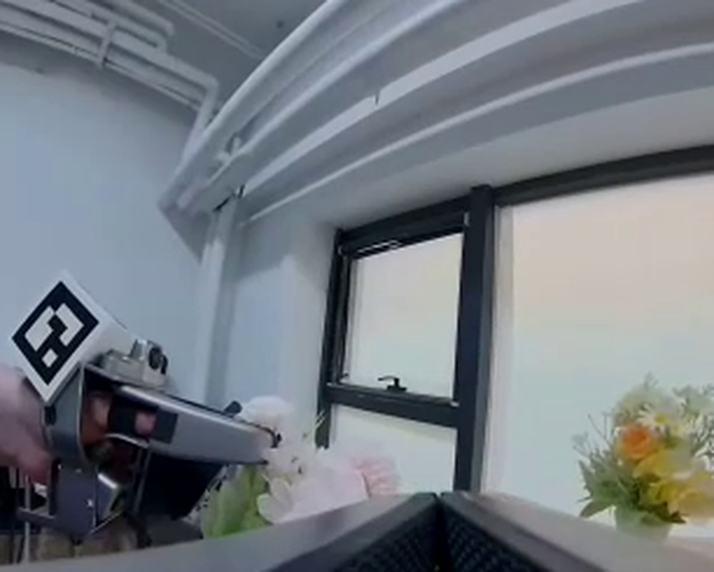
[request] I want to know how far the surface at (614, 80) is from the camera. I need it in metres. Number only.
[reply] 0.7
[request] In terms of distance from the camera, does the surface at (358, 185) exceed the surface at (339, 351)?
[reply] no
[request] I want to know how far the surface at (423, 248) is from the camera. I need it in metres. Number only.
[reply] 1.5
[request] From where the camera sits, does the surface at (691, 377) lie nearer than the surface at (138, 489)?
[reply] no
[request] Work out how far the surface at (297, 304) is from the camera's viewpoint. I need it in metres. Number only.
[reply] 1.8
[request] Give the 3D distance separating the surface at (339, 351) and the surface at (358, 185). I need it in metres. Number only.
[reply] 0.8
